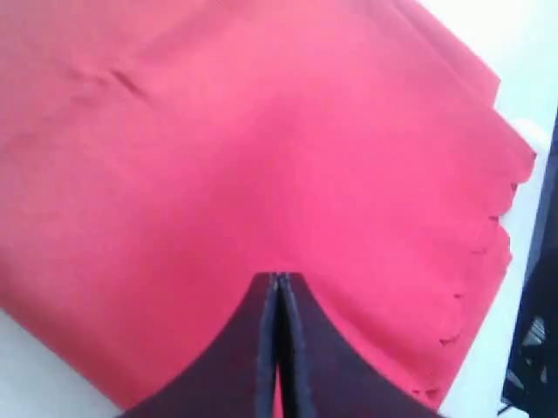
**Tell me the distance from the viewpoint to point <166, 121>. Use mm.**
It's roughly 242 millimeters from the lens.

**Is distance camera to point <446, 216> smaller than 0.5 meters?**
Yes.

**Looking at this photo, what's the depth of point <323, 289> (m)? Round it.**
About 0.25 meters from the camera.

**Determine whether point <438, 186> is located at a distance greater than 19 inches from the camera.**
No.

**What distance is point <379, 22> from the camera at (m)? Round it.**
0.34 meters.

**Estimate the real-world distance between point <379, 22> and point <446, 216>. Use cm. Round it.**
Just about 16 centimeters.

